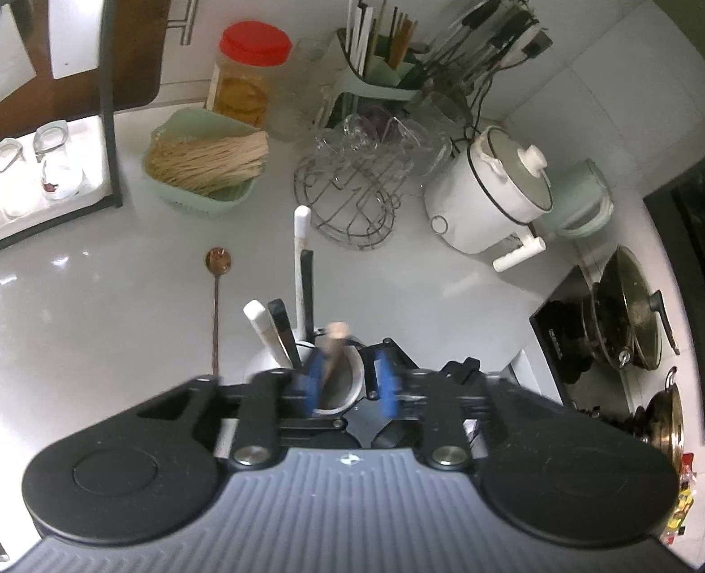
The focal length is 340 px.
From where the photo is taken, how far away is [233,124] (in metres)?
0.382

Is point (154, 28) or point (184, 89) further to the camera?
point (184, 89)

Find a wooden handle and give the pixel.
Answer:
(335, 351)

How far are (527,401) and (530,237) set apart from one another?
1.772ft

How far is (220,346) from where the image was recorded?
0.344 metres

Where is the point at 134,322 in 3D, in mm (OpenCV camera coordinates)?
(-233, 40, 303)

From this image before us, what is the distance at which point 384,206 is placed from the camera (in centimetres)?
53.8

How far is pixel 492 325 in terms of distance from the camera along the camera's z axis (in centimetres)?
57.9

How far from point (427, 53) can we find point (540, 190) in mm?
314

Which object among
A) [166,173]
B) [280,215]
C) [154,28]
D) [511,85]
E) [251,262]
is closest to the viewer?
[154,28]

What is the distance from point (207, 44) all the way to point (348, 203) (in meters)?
0.329

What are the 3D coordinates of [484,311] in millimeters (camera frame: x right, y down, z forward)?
(242, 47, 582)

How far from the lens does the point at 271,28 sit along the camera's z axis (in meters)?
0.339

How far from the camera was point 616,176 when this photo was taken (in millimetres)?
768

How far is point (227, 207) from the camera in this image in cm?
34.8

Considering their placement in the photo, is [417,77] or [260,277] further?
[417,77]

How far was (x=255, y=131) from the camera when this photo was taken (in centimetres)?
39.1

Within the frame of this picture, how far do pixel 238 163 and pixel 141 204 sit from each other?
0.137 meters
